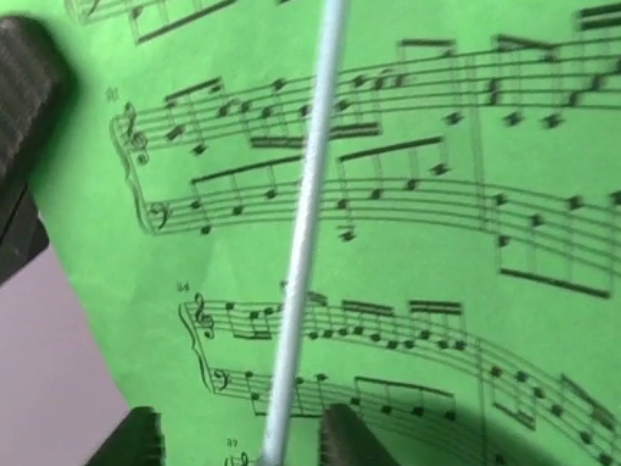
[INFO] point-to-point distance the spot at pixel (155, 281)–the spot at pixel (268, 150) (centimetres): 4
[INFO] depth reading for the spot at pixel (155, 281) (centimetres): 11
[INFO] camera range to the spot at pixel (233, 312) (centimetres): 11
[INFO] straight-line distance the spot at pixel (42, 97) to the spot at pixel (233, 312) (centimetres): 5
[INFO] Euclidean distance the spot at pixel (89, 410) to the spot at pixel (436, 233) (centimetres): 51
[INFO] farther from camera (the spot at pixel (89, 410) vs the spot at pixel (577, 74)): spot at pixel (89, 410)
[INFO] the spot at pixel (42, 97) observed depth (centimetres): 10
